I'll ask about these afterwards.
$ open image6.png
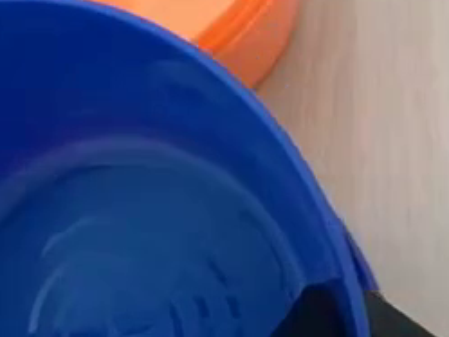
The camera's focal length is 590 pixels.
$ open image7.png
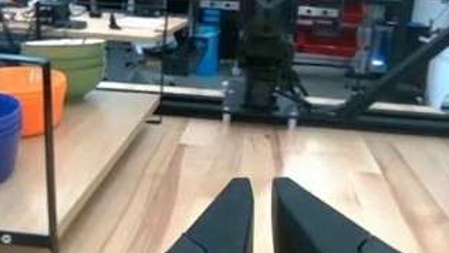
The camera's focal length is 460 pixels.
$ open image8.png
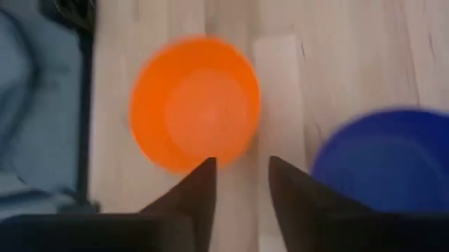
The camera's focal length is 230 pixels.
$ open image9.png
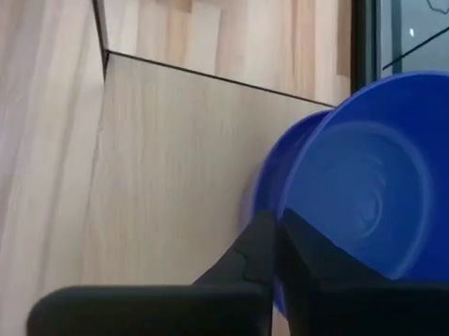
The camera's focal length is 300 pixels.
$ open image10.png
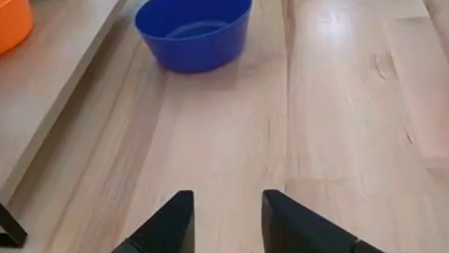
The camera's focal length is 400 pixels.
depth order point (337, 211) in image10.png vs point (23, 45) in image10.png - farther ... Point (23, 45) in image10.png
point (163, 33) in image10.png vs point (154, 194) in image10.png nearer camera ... Point (154, 194) in image10.png
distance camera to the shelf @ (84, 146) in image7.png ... 522 mm
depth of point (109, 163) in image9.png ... 156 mm
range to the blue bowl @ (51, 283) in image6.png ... 141 mm
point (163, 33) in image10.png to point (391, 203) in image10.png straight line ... 297 mm
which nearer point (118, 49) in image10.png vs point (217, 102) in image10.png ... Point (217, 102) in image10.png
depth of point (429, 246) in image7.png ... 454 mm
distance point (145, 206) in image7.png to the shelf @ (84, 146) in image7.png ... 102 mm
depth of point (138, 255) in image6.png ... 137 mm
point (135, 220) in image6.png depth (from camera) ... 139 mm
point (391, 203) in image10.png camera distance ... 264 mm
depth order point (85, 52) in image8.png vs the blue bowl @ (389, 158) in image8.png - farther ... Point (85, 52) in image8.png
